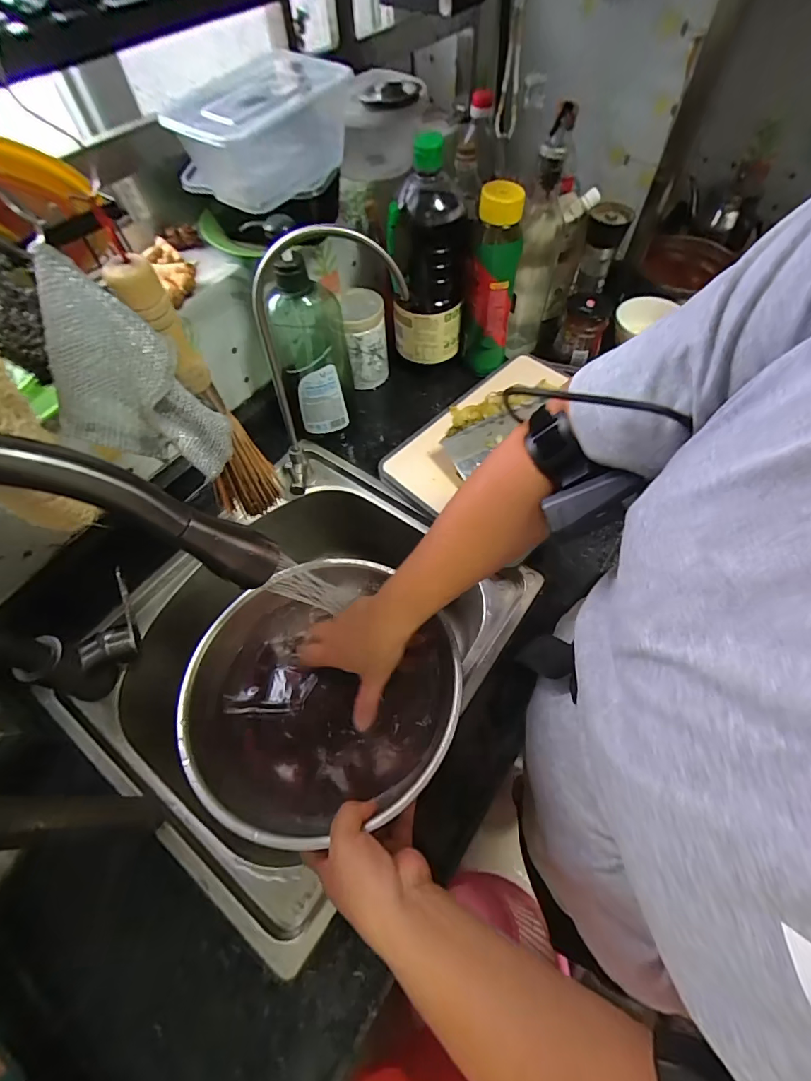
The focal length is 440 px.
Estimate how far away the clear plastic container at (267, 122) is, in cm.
45.3
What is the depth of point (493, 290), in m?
0.60
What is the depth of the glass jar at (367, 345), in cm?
68.9
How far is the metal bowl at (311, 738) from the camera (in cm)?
45.2
